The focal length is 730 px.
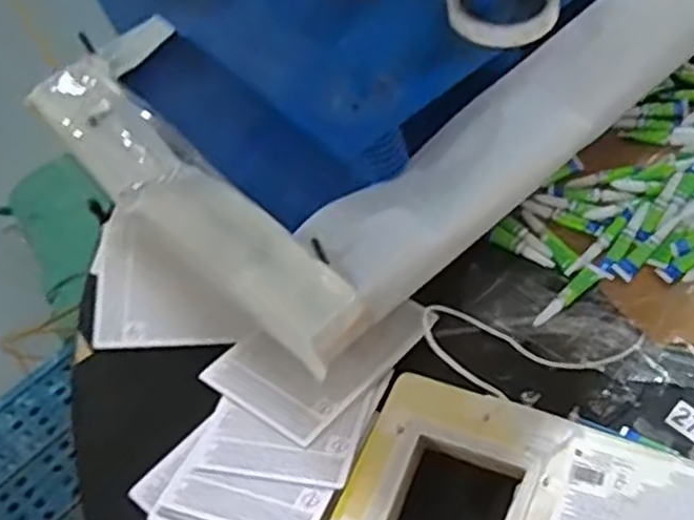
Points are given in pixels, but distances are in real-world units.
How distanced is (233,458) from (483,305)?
24.2cm

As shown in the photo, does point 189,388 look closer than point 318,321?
No

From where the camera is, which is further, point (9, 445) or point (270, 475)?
point (9, 445)

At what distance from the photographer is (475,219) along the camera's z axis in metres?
0.60

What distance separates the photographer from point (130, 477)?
62.3 centimetres

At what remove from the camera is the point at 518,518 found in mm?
503

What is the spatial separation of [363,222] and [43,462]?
0.66 m

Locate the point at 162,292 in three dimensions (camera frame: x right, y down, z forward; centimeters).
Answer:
(-15.2, 3.2, 69.5)

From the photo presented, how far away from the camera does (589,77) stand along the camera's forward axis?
0.62m

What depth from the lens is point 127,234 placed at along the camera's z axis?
2.277ft

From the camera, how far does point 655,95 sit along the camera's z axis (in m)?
0.73

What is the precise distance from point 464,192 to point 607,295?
0.16 metres

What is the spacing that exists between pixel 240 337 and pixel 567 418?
0.28 m

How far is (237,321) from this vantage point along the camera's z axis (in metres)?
0.66

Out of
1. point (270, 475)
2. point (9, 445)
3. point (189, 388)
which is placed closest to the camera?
point (270, 475)

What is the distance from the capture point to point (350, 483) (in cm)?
54.6

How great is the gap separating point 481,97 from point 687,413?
1.033 ft

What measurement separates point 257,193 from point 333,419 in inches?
7.63

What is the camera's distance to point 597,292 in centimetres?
62.6

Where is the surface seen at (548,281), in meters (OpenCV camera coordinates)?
(0.182, 0.019, 0.645)

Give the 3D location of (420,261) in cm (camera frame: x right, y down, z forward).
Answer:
(6.0, 0.2, 58.8)

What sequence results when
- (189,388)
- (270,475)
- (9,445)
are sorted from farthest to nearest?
(9,445)
(189,388)
(270,475)

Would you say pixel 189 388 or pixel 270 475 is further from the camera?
pixel 189 388
